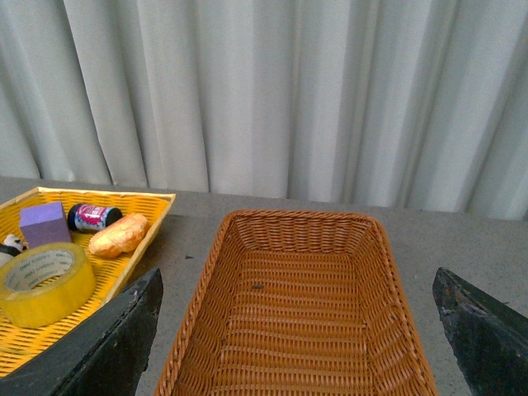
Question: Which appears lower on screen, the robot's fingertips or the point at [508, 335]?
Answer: In the picture, the point at [508, 335] appears lower than the robot's fingertips.

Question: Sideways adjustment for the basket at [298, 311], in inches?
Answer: The horizontal offset in the image from the tool tip to the basket at [298, 311] is 1.3 inches to the right.

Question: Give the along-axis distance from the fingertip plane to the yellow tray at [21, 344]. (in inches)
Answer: Only counting the approach direction, the yellow tray at [21, 344] is forward of the fingertip plane by 6.9 inches.

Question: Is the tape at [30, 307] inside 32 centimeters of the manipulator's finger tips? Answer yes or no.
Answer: no

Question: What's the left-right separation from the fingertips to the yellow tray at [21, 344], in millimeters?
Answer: The lateral shift required before the jaws line up with the yellow tray at [21, 344] is 299 millimeters to the left.

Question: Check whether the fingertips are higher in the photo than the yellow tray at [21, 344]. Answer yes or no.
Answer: Yes.

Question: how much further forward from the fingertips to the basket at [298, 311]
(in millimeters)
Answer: In the pointing direction, the distance still to close between the jaws and the basket at [298, 311] is 217 millimeters.

